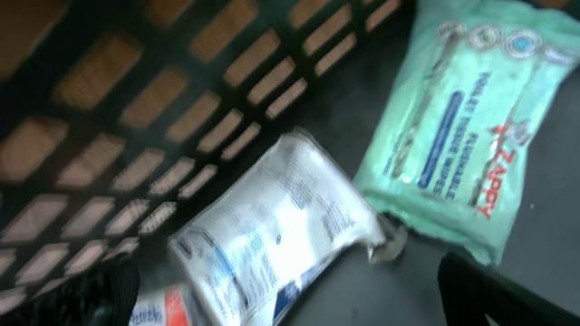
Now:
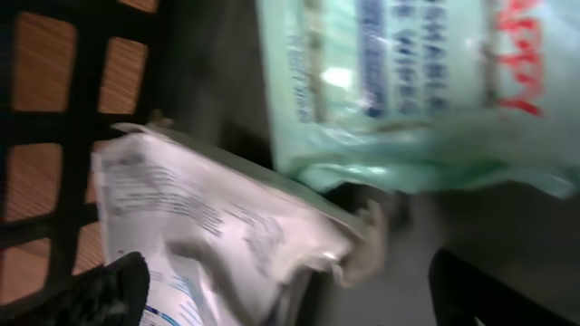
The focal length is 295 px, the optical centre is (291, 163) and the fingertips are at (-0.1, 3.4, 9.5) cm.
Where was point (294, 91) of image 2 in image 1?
[387, 159]
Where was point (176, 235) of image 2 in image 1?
[270, 200]
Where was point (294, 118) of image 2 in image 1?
[380, 170]
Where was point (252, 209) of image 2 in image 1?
[338, 202]
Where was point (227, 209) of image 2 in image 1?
[321, 196]
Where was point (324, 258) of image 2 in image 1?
[370, 241]
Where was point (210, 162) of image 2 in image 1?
[331, 171]
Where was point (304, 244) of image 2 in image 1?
[364, 230]
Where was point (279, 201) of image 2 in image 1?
[359, 203]
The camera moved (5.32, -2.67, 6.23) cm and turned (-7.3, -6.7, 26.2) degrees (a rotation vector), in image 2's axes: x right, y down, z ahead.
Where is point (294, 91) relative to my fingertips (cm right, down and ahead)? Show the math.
Match in image 1: (387, 159)
Lens distortion: small
Corrected for the turn = (387, 159) rotated by (7.3, 6.7, -26.2) degrees = (407, 68)
Parallax in x = 407 − 294 = 113 px
Pixels from centre = 407 − 291 = 116 px
Depth = (focal length × move right − pixels from centre × move ahead) ÷ parallax = (295 × 5.32 − 116 × 6.23) ÷ 113 = (1569.4 − 722.68) ÷ 113 = 846.72 ÷ 113 = 7.5 cm
Right of the camera = (x − centre x) × depth ÷ focal length = (294 − 291) × 7.5 ÷ 295 = 0.1 cm
Down from the camera = (y − centre y) × depth ÷ focal length = (91 − 163) × 7.5 ÷ 295 = -1.8 cm
Offset = (right, down, depth) − fingertips = (0.1, -1.8, 7.5) − (-0.1, 3.4, 9.5) = (0.2, -5.2, -2.0) cm
If I closed now, would that point be between the fingertips? no
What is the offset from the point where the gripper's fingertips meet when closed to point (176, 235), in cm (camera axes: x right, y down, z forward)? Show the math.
Match in image 1: (270, 200)
Lens distortion: small
Corrected for the turn = (270, 200) rotated by (7.3, 6.7, -26.2) degrees = (313, 161)
Parallax in x = 313 − 176 = 137 px
Pixels from centre = 313 − 291 = 22 px
Depth = (focal length × move right − pixels from centre × move ahead) ÷ parallax = (295 × 5.32 − 22 × 6.23) ÷ 137 = (1569.4 − 137.06) ÷ 137 = 1432.34 ÷ 137 = 10.5 cm
Right of the camera = (x − centre x) × depth ÷ focal length = (176 − 291) × 10.5 ÷ 295 = -4.1 cm
Down from the camera = (y − centre y) × depth ÷ focal length = (235 − 163) × 10.5 ÷ 295 = 2.6 cm
Offset = (right, down, depth) − fingertips = (-4.1, 2.6, 10.5) − (-0.1, 3.4, 9.5) = (-4.0, -0.8, 1.0) cm
If I closed now, would that point be between the fingertips? maybe
